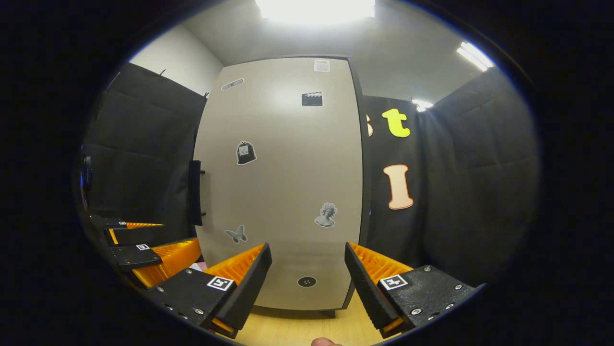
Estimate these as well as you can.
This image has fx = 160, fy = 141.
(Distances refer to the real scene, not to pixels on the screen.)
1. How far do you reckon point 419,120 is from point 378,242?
about 1020 millimeters
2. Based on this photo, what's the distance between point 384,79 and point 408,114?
about 505 millimeters
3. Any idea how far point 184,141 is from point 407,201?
about 1407 millimeters
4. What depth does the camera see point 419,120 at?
about 863 millimeters
